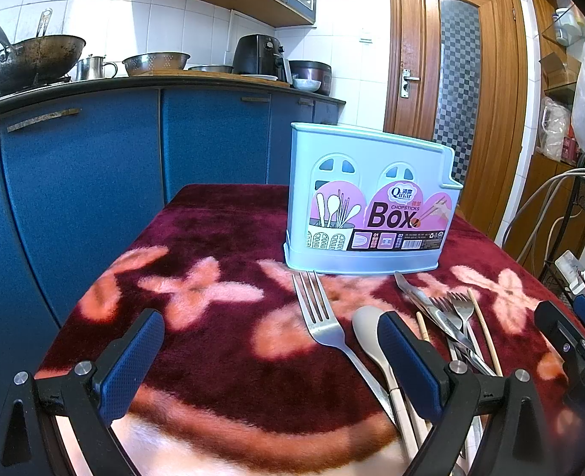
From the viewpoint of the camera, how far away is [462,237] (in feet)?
1.261

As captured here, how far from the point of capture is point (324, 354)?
16.4 centimetres

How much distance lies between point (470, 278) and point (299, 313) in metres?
0.233

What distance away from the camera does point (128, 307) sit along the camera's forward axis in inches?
6.83

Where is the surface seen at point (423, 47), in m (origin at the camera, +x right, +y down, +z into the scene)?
(0.792, -1.104, 1.089)

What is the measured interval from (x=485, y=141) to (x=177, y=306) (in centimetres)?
167.0

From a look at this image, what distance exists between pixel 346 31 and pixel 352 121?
0.622 meters

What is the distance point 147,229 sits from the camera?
1.013 feet

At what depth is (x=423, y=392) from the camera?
66 mm

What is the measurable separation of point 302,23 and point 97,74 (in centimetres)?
132.6

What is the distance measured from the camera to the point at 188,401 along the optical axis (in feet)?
0.388

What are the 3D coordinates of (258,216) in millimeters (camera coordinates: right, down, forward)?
(-49, -31, 375)

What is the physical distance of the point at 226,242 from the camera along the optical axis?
0.299 metres

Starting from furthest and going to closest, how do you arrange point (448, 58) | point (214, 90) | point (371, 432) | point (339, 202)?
point (448, 58)
point (214, 90)
point (339, 202)
point (371, 432)

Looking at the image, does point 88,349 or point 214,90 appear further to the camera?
point 214,90

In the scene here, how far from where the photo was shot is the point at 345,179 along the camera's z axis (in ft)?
0.741

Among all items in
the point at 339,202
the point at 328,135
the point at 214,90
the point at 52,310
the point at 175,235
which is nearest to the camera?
the point at 328,135

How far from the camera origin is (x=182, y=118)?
22.48 inches

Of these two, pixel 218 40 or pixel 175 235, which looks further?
pixel 218 40

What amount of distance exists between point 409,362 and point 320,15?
191.8 cm

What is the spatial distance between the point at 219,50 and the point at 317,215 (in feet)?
4.593

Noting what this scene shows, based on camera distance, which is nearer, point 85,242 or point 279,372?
point 279,372

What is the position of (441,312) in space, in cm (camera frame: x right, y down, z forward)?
(13.3, 6.5, 19.9)
